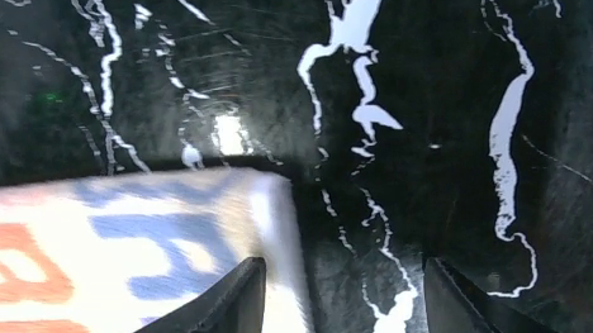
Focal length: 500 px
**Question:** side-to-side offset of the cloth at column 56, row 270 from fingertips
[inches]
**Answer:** Approximately 3.8 inches to the left.

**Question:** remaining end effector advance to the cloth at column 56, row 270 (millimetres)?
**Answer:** Close to 9 millimetres.

